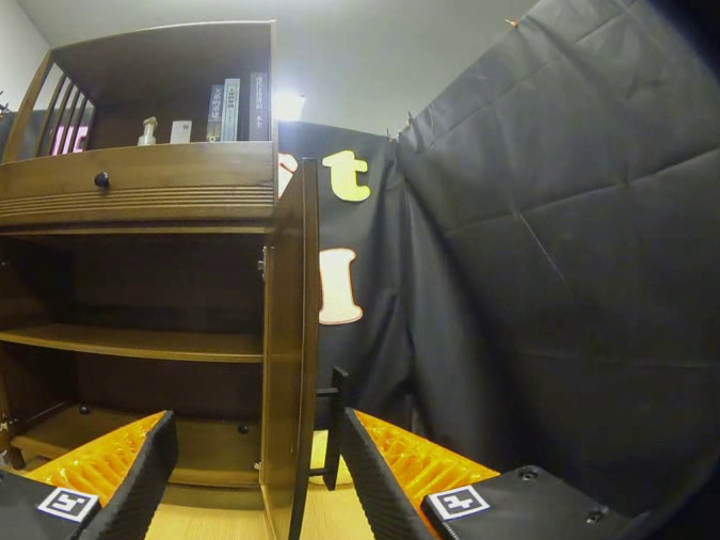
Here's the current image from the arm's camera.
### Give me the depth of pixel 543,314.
Maybe 0.676 m.

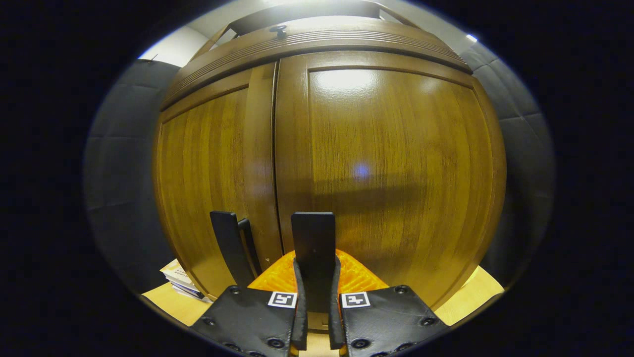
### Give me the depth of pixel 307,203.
Maybe 0.138 m.

